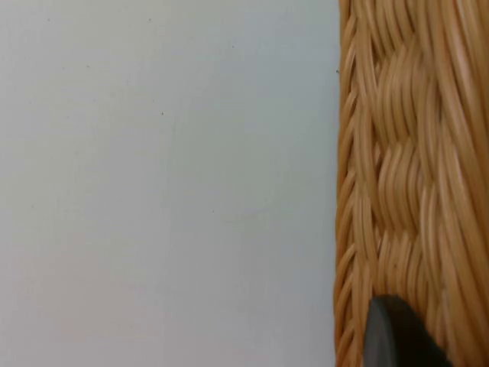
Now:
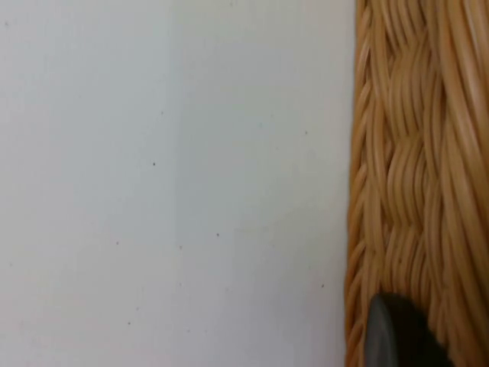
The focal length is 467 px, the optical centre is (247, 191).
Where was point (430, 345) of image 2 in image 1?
on the gripper
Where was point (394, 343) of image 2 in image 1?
on the gripper
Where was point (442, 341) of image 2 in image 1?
on the gripper
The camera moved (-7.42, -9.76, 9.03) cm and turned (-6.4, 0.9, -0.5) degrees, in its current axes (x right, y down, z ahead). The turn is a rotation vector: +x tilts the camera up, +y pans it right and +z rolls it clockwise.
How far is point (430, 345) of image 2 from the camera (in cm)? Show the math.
Match in image 1: it moves with the camera, so can't triangulate
Depth by eye ≈ 8.7 cm
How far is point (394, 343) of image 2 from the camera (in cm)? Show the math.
Match in image 1: it moves with the camera, so can't triangulate
Depth by eye ≈ 9.2 cm
